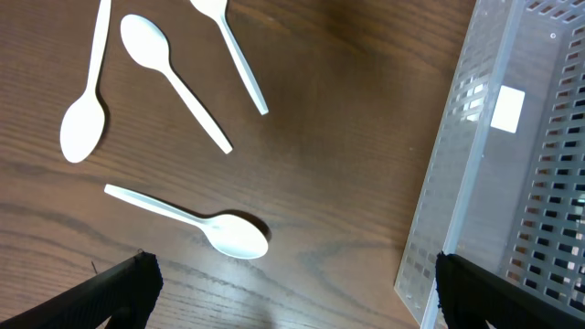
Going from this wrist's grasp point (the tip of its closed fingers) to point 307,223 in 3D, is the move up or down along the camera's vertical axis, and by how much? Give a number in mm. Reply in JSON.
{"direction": "down", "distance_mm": 24}

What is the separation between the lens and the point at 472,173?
222 millimetres

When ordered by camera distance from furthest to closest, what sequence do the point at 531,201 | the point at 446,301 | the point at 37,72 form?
the point at 531,201
the point at 37,72
the point at 446,301

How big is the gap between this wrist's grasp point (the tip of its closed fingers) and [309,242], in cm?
20.4

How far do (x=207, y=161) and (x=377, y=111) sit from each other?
0.175 metres

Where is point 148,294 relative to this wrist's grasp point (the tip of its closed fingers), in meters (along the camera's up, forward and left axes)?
(-0.006, -0.005, 0.044)

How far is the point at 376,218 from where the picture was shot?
0.298 m

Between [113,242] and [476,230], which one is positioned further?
[476,230]

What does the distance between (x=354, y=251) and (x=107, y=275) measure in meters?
0.253

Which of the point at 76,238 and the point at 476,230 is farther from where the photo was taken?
the point at 476,230

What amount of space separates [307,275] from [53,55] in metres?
0.324

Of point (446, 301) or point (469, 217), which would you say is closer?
point (446, 301)

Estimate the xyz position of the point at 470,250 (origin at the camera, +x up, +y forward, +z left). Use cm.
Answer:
(-8.8, 30.2, -18.0)

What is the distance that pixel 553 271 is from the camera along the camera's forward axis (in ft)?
0.857

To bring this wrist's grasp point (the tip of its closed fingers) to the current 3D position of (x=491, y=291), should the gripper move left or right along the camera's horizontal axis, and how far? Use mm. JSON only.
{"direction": "right", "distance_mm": 47}

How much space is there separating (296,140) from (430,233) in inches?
5.87

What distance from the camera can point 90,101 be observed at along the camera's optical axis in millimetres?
280

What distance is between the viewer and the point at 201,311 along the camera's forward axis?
28.7cm

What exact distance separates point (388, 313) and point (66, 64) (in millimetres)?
400

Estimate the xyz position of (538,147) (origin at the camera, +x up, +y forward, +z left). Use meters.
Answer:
(0.018, 0.305, -0.254)

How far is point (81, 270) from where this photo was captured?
0.280 m

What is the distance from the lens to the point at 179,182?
0.940 feet

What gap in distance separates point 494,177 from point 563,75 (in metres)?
0.127

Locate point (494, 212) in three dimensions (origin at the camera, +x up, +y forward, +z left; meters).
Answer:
(-0.049, 0.304, -0.206)

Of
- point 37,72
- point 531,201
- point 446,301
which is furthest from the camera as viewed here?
point 531,201

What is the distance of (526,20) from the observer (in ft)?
1.009

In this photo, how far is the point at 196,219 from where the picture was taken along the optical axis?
0.935 ft
